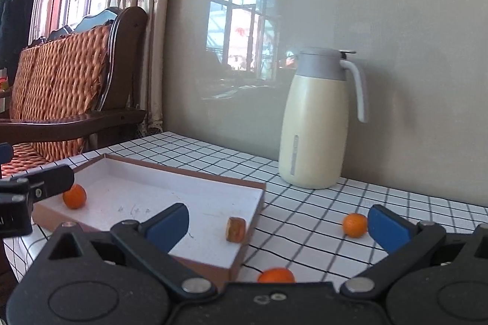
I need the width of the grey lid.
[a] 43 mm
[b] 80 mm
[b]
Which would the camera see as farther away: the grey lid or the tray?
[a] the grey lid
[b] the tray
[a]
Tell me the distance from the viewpoint to the woven orange cushion.
[a] 498 mm
[b] 814 mm
[b]
Tell me how far into the scene the small orange sits, measured from the camera.
[a] 342 mm
[b] 716 mm
[a]
